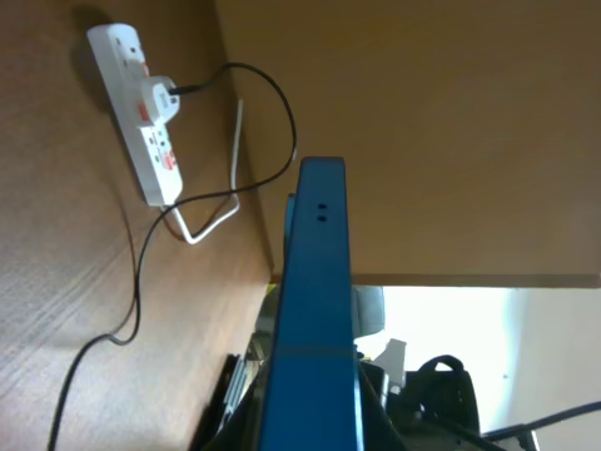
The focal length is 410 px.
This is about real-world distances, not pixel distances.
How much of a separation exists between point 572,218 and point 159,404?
84.9cm

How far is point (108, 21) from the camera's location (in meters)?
0.46

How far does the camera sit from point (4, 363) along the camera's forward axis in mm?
317

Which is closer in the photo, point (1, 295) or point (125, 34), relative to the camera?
point (1, 295)

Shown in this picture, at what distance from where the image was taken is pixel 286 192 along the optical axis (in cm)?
94.1

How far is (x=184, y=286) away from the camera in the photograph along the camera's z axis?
59.3cm

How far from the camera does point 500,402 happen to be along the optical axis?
3.47 meters

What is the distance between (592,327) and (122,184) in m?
3.55

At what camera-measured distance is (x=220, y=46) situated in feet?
2.56

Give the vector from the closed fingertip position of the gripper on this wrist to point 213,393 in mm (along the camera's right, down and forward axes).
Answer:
(-144, 239, 570)

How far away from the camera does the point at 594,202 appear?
79.8 cm

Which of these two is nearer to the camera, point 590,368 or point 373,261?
point 373,261

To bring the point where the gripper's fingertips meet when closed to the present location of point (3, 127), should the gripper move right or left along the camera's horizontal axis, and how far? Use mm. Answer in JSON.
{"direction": "left", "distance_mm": 236}

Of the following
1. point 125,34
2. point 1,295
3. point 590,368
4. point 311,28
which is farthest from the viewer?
point 590,368

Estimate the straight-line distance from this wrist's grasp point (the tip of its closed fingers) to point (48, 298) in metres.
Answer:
0.35

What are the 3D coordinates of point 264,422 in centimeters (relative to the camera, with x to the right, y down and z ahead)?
(-0.6, 3.3, 6.9)

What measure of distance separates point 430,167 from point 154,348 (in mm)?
617

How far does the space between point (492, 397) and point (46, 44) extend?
399.9cm

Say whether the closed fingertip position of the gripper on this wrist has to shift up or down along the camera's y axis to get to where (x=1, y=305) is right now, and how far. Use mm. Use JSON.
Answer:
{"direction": "down", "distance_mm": 27}

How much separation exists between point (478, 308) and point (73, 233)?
3.19m

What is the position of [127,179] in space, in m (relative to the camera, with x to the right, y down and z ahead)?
(-0.199, -0.053, 0.478)

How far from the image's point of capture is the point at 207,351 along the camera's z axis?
2.127 ft

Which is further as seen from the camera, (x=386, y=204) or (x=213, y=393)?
(x=386, y=204)

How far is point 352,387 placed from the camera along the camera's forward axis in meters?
0.07

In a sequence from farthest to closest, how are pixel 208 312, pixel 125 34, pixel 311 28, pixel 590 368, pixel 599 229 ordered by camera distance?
pixel 590 368, pixel 599 229, pixel 311 28, pixel 208 312, pixel 125 34

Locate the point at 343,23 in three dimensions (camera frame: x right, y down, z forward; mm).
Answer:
(78, -364, 726)

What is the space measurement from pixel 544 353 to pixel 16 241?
12.124ft
